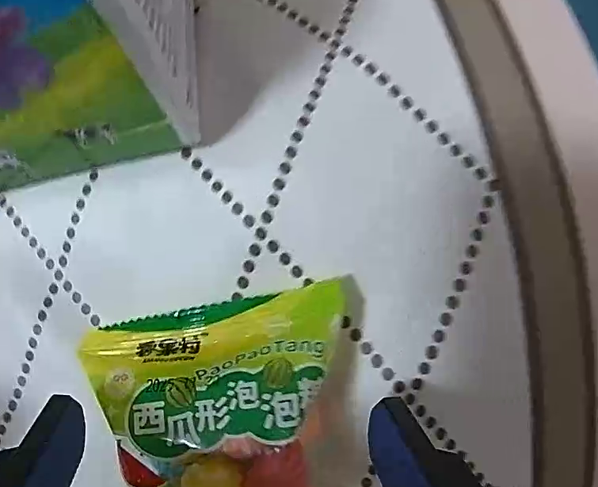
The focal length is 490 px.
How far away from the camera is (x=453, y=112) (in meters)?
0.131

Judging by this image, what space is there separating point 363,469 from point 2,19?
5.17 inches

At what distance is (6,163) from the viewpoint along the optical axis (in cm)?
12.5

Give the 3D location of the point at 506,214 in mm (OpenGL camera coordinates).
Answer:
(55, 8, -122)

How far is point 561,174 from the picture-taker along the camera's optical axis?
0.120 m

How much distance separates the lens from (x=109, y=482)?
0.121 meters

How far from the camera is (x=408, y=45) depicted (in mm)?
136

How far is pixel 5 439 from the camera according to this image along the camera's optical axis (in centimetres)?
12.6

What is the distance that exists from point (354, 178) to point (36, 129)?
0.279 feet

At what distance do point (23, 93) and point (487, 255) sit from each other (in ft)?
0.395

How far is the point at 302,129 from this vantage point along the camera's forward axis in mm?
136

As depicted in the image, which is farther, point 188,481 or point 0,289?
point 0,289

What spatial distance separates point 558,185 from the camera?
11.9 cm

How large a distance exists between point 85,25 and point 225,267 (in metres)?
0.072

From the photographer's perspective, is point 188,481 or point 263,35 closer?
point 188,481

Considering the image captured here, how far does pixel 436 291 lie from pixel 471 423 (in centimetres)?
3.5

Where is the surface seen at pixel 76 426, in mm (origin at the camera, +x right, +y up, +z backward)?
(-49, -41, -97)

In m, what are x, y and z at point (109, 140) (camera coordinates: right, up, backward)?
(-0.051, 0.029, -0.126)

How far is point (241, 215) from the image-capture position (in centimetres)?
13.3

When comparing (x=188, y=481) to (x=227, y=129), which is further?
(x=227, y=129)

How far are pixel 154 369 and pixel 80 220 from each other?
0.053m
